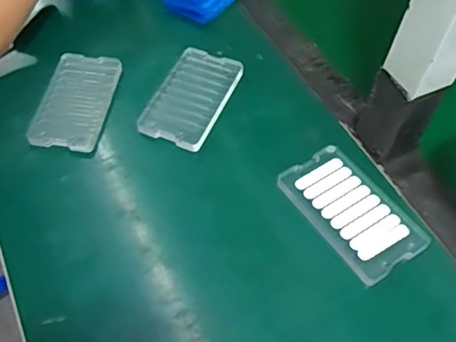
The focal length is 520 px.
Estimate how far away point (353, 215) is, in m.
0.454
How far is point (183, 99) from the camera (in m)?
0.535
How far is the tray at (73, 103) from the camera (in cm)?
54.5
